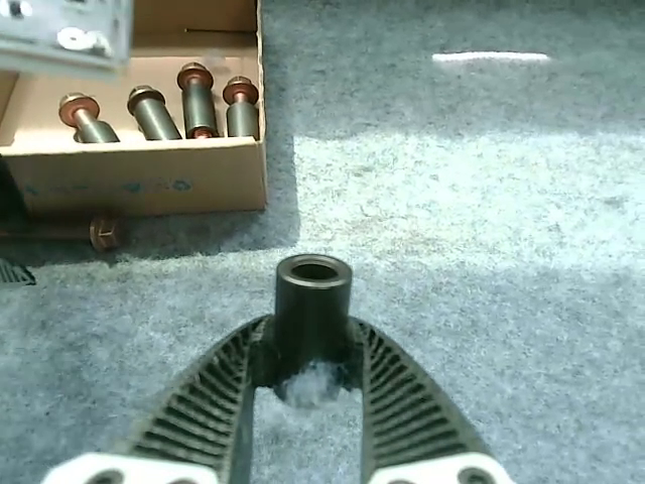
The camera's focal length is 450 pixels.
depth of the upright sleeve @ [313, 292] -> 10 cm.
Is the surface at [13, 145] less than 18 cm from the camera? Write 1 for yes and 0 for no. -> 0
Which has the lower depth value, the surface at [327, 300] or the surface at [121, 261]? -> The surface at [327, 300].
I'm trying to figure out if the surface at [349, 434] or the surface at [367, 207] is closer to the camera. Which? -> The surface at [349, 434].
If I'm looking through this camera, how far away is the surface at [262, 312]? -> 21 cm.
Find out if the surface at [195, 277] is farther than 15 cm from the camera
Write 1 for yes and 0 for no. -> 1
